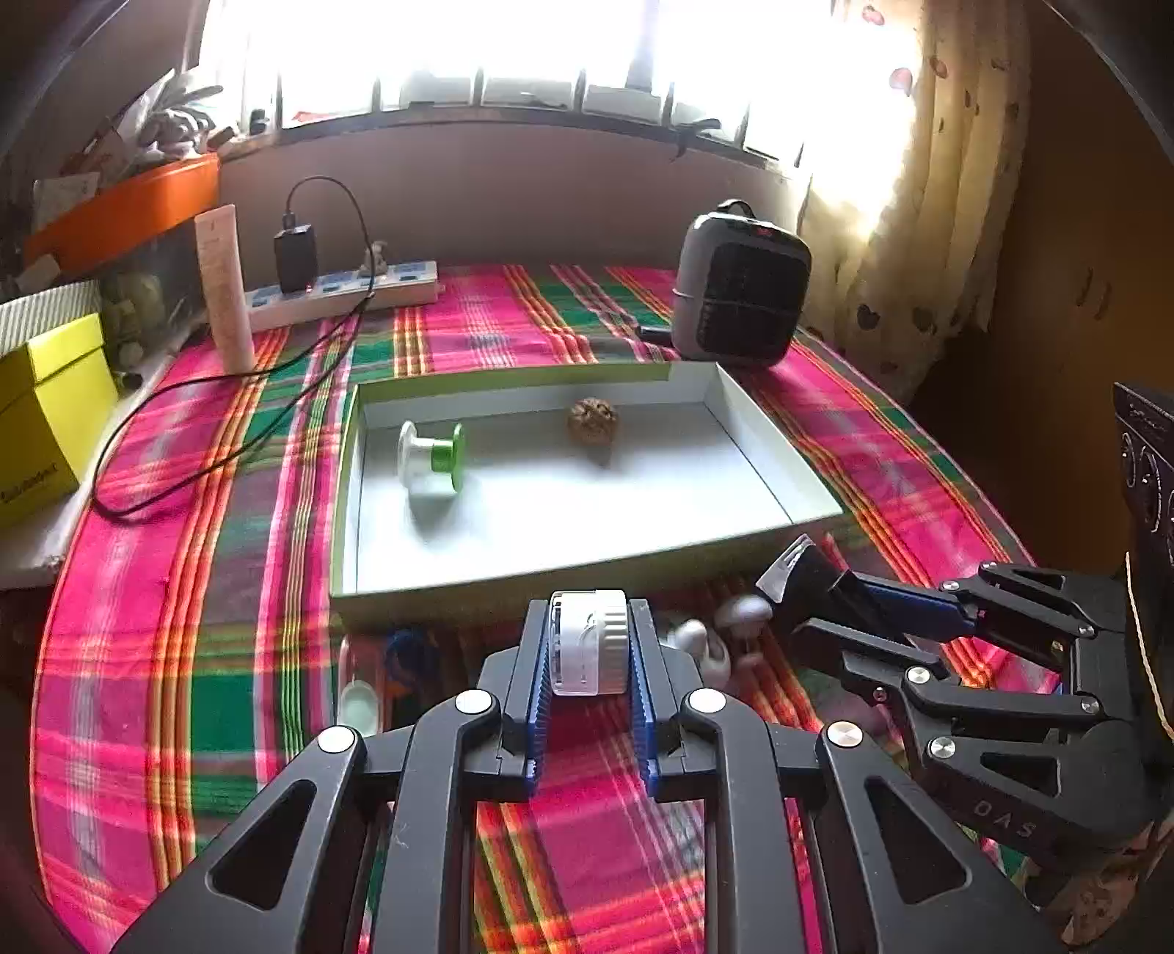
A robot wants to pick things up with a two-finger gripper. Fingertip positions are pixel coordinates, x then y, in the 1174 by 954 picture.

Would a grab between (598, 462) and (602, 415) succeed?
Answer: Yes

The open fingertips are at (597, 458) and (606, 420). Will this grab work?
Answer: Yes

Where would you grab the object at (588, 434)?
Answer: [[546, 425], [632, 432]]

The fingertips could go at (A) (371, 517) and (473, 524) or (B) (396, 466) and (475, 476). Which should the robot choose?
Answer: B

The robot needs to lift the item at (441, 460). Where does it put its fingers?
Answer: [[381, 484], [484, 469]]

